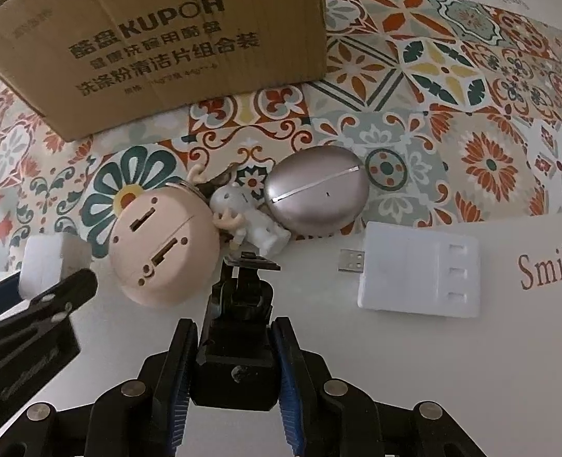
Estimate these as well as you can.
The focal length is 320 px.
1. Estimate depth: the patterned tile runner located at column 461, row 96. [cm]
22.6 centimetres
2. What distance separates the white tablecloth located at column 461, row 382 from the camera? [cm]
15.7 centimetres
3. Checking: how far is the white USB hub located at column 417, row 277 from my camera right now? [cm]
16.6 centimetres
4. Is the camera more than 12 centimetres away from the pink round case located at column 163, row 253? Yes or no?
yes
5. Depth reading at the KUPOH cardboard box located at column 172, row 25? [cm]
15.6 centimetres
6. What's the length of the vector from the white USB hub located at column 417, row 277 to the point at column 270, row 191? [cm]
9.7 centimetres
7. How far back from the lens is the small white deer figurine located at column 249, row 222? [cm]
17.6 centimetres
